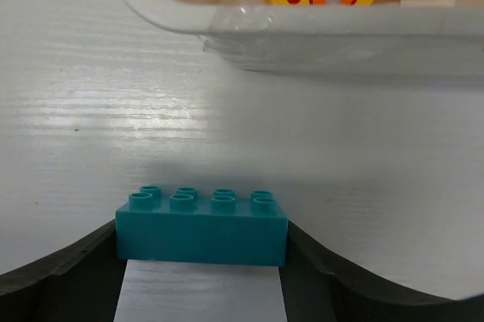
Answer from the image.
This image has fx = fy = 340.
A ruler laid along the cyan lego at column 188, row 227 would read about six centimetres.
